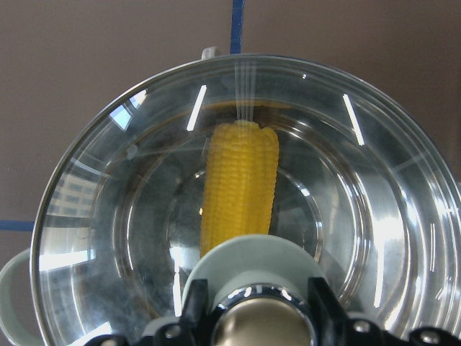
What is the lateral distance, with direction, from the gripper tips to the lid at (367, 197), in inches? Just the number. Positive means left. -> -3.4
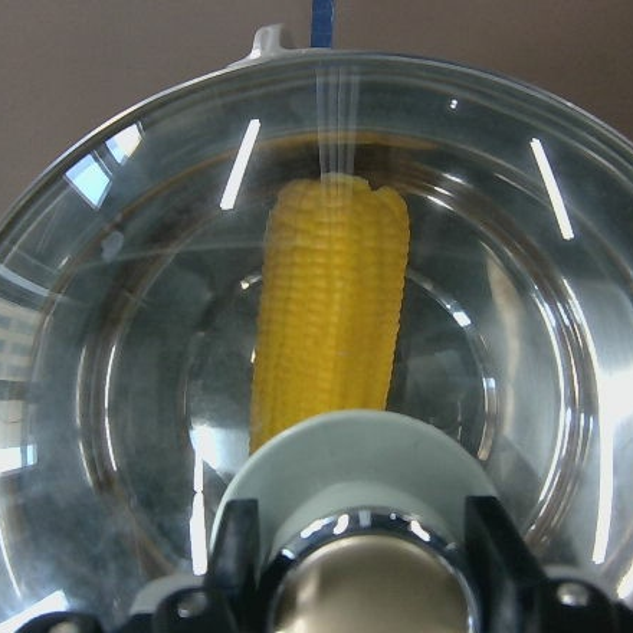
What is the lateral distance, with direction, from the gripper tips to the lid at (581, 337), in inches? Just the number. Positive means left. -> -3.4
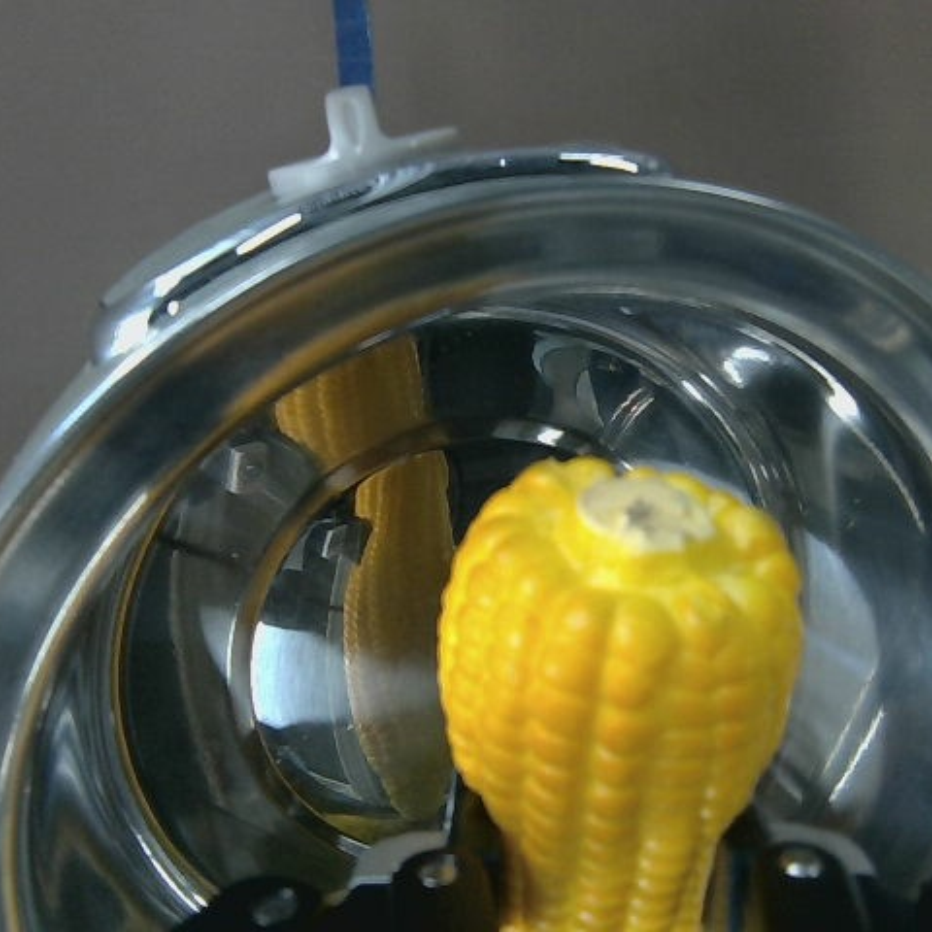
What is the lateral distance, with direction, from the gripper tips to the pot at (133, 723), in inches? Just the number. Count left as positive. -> +4.2
